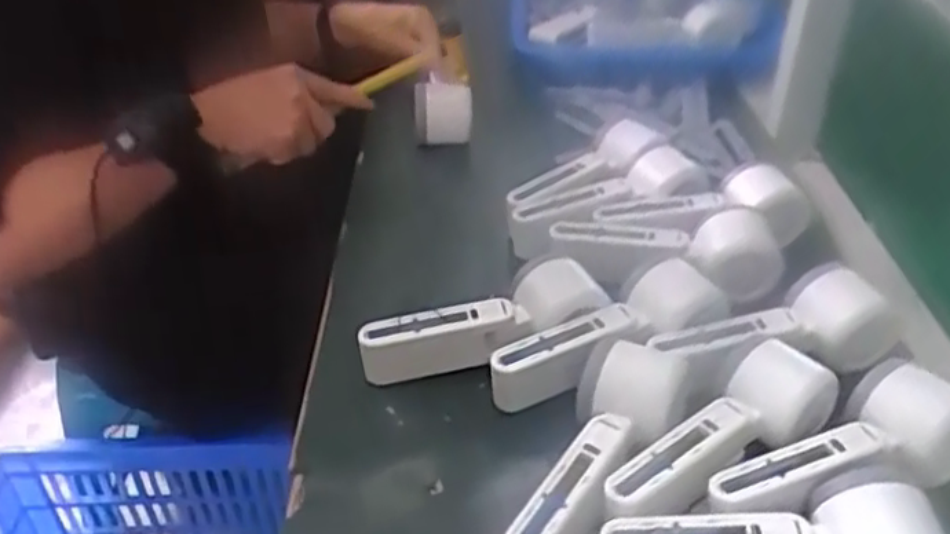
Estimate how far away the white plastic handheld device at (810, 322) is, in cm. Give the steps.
Endpoints: (660, 349), (851, 269)
Real span ~ 13.6 cm
Span in the image = sqrt((851 - 660)**2 + (349 - 269)**2) = 207 px
Focal length ~ 830 px
Distance from the camera = focal length * real span / span in the image = 830 * 13.6 / 207 = 54.5 cm
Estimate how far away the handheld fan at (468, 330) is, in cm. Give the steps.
Endpoints: (363, 368), (599, 285)
Real span ~ 16.8 cm
Span in the image = sqrt((599 - 363)**2 + (368 - 285)**2) = 250 px
Distance from the camera = focal length * real span / span in the image = 830 * 16.8 / 250 = 55.8 cm
